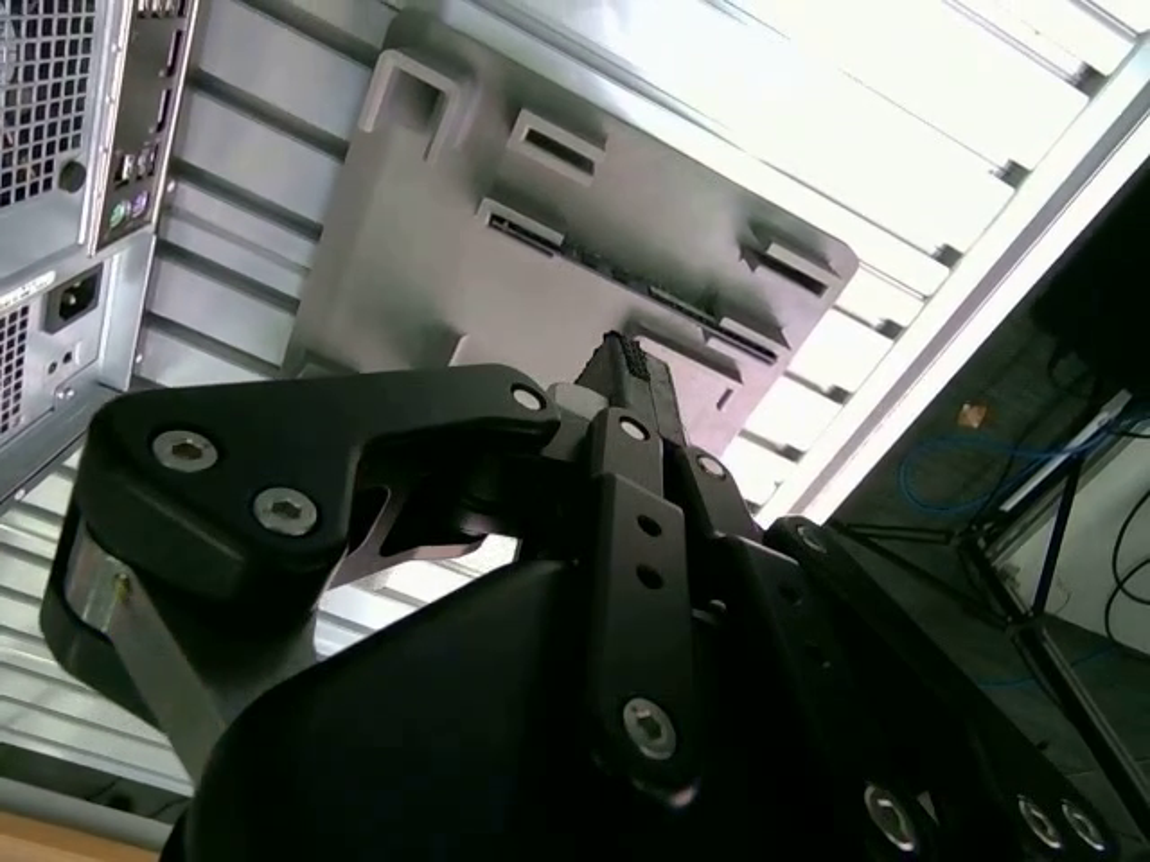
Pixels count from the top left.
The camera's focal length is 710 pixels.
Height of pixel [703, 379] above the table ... 16 millimeters.
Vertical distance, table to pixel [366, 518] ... 235 millimeters.
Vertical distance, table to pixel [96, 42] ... 69 millimeters.
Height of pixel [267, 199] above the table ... 0 millimeters.
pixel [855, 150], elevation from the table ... 0 millimeters.
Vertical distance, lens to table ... 311 millimeters.
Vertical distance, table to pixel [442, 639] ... 261 millimeters.
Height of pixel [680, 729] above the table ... 268 millimeters.
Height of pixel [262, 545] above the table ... 259 millimeters.
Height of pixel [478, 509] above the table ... 222 millimeters.
